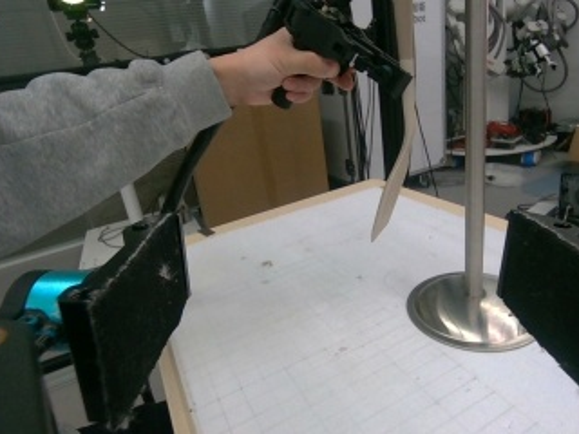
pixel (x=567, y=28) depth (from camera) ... 2910 mm
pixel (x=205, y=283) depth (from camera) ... 604 mm
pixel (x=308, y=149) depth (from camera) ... 2214 mm
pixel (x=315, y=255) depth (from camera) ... 629 mm
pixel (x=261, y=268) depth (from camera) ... 616 mm
